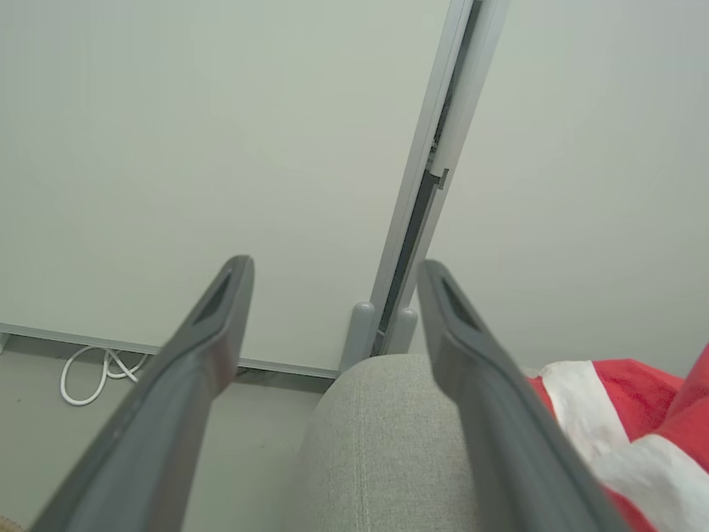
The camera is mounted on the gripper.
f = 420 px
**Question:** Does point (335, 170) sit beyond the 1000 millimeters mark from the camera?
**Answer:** No.

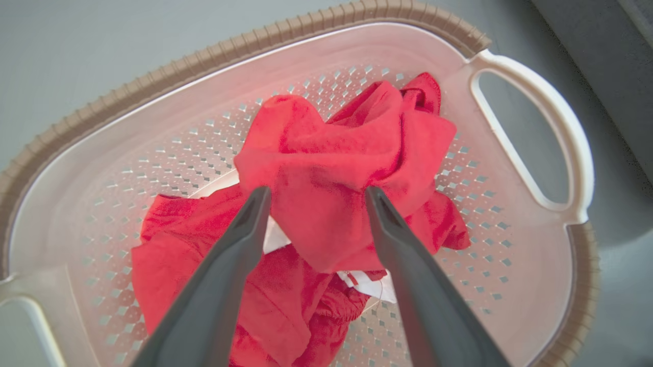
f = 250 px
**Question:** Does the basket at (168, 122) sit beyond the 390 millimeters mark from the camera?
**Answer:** No.

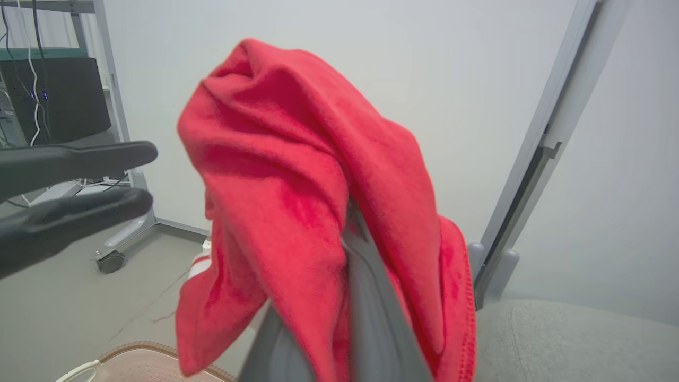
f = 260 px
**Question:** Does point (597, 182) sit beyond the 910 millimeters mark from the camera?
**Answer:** No.

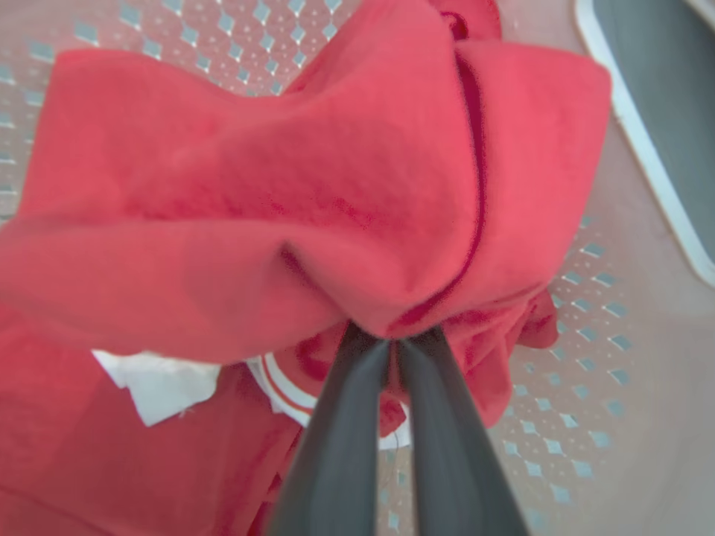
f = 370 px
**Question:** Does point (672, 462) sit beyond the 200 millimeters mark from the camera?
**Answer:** No.

